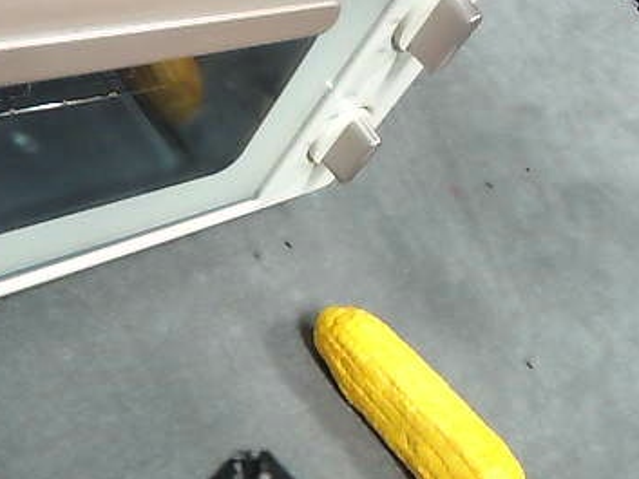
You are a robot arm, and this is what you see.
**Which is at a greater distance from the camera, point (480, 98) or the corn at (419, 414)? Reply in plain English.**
Point (480, 98) is deeper.

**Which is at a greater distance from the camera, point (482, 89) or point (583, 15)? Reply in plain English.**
Point (583, 15) is deeper.

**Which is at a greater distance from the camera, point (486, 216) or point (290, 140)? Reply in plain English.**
Point (486, 216) is deeper.

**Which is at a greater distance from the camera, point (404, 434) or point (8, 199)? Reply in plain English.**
Point (404, 434) is deeper.

